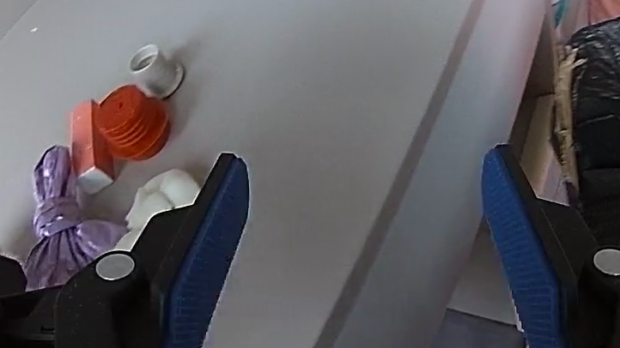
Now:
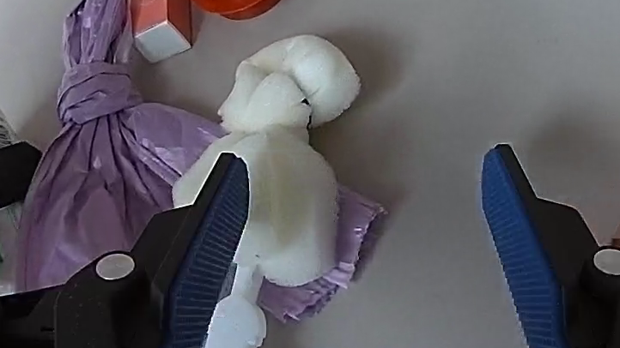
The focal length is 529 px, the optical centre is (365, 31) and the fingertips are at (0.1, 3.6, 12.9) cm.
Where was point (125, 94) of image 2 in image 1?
[75, 216]
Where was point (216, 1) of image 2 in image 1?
[122, 151]
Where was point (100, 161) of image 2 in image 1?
[64, 257]
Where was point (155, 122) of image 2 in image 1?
[94, 231]
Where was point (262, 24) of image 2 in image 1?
[153, 162]
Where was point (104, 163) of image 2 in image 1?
[66, 258]
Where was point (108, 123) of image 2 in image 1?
[66, 234]
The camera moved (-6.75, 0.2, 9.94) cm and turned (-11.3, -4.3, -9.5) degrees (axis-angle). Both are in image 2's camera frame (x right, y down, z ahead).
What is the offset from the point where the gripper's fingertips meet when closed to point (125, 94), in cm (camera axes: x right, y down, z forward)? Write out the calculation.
Same point in image 1: (75, 216)
Lens distortion: too large to triangulate
Estimated depth ≈ 17.3 cm
Right of the camera ≈ -8.5 cm
Down from the camera ≈ 2.3 cm
From the fingertips = (right, down, depth) - fingertips = (-8.5, 2.3, 17.3) - (0.1, 3.6, 12.9) = (-8.6, -1.3, 4.4) cm
Between the fingers? no
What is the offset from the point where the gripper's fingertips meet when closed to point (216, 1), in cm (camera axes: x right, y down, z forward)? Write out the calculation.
Same point in image 1: (122, 151)
Lens distortion: too large to triangulate
Estimated depth ≈ 19.5 cm
Right of the camera ≈ -5.7 cm
Down from the camera ≈ -1.1 cm
From the fingertips = (right, down, depth) - fingertips = (-5.7, -1.1, 19.5) - (0.1, 3.6, 12.9) = (-5.8, -4.7, 6.6) cm
Between the fingers? no
